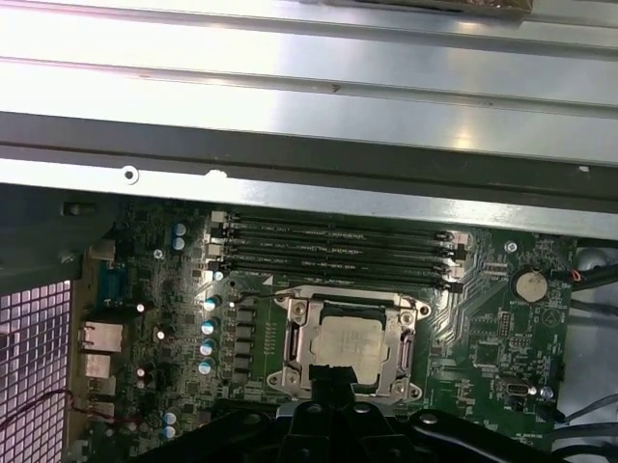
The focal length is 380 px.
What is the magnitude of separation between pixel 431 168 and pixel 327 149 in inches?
1.07

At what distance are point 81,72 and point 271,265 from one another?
189mm

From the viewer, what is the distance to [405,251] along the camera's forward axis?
250 millimetres

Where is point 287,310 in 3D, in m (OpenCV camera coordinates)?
(-0.014, 0.049, 0.254)

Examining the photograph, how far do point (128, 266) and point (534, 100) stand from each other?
11.97 inches

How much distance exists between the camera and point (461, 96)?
10.62 inches

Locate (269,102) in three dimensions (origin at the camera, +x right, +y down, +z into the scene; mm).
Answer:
(-28, -94, 269)

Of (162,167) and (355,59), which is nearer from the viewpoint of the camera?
(162,167)

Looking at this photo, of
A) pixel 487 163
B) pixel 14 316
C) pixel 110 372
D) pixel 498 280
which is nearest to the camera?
pixel 487 163

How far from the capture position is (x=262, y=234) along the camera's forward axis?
25.1cm

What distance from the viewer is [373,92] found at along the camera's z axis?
0.271 meters

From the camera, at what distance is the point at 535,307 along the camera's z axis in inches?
9.95

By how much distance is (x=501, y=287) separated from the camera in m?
0.252

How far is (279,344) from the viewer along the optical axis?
0.255 meters

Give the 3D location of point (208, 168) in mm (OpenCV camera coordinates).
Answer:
(-27, -18, 100)

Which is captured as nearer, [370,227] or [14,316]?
[14,316]

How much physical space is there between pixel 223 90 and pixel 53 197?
0.152 m

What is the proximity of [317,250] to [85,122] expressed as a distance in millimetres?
169

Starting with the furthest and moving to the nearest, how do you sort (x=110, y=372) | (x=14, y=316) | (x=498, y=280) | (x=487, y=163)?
(x=498, y=280) > (x=110, y=372) > (x=14, y=316) > (x=487, y=163)

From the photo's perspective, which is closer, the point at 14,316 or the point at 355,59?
the point at 14,316

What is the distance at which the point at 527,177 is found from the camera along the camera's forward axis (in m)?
0.099

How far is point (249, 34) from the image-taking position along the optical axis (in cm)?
26.7

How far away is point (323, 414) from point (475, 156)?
0.083 metres
